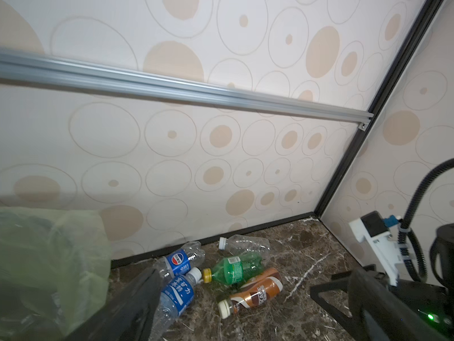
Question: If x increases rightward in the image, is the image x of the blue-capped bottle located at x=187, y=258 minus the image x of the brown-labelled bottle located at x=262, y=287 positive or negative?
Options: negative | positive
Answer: negative

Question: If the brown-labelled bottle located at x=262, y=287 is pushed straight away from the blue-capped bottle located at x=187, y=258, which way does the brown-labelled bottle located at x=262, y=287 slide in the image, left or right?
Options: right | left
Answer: right

